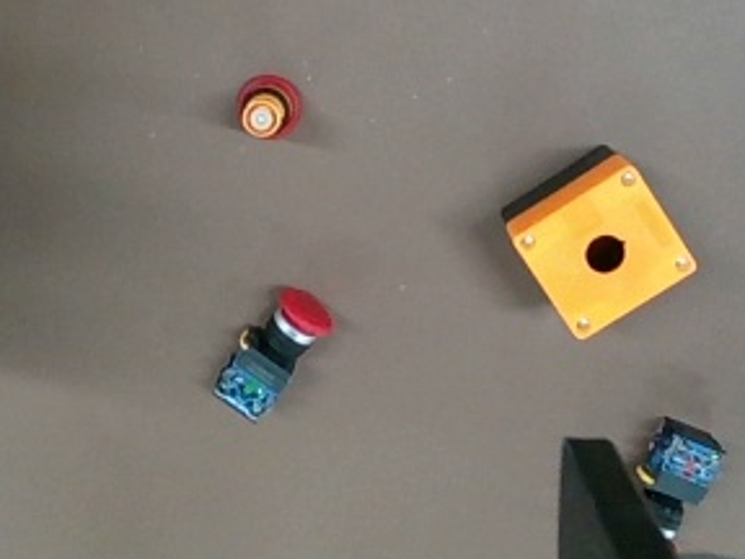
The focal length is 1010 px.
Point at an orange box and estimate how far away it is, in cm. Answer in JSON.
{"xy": [596, 241], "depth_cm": 55.4}
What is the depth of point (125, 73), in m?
0.596
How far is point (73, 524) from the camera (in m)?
0.648
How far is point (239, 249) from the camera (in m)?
0.613
